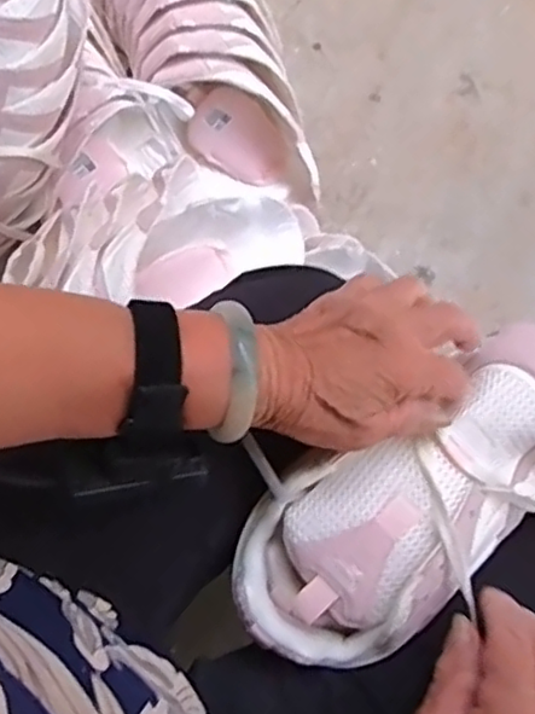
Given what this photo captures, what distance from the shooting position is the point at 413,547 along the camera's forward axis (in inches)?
15.17

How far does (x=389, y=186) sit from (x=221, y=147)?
204 mm

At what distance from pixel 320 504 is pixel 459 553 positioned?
0.076 metres

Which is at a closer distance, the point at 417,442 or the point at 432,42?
the point at 417,442

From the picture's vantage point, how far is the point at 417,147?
2.910ft

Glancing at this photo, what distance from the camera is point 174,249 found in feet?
2.065

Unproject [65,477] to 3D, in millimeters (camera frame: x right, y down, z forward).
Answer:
(-93, 55, 332)

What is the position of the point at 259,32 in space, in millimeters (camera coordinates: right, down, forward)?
(-9, -336, 761)

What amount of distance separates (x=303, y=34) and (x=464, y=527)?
2.306 ft

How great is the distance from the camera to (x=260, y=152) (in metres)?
0.815

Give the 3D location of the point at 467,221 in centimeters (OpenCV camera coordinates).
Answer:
(23.2, -15.7, 87.0)

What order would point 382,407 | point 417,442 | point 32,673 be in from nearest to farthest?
point 32,673
point 382,407
point 417,442

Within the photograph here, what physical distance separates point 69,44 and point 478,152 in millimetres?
500

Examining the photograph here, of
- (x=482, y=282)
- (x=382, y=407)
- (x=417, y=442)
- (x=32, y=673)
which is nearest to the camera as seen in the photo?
(x=32, y=673)

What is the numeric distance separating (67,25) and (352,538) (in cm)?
48.4

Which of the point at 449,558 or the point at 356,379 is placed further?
the point at 449,558

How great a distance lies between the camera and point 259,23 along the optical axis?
30.03 inches

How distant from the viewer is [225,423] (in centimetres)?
33.9

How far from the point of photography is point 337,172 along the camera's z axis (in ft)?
2.847

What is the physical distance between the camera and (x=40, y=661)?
12.36 inches

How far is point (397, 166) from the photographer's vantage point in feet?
2.888

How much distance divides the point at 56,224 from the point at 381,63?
499 millimetres
